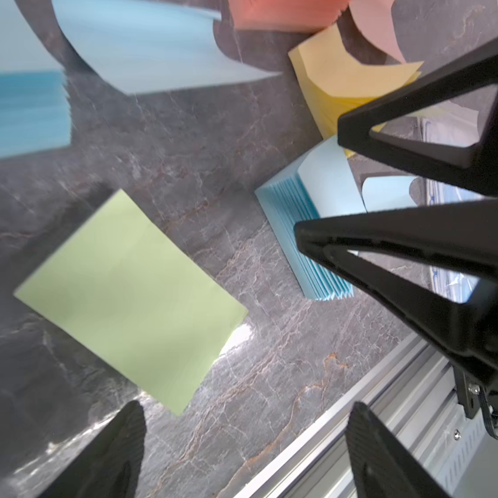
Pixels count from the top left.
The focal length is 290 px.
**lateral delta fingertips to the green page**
5.1 centimeters left

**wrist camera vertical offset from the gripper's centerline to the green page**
2.0 centimeters up

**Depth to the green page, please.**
~12.2 centimeters

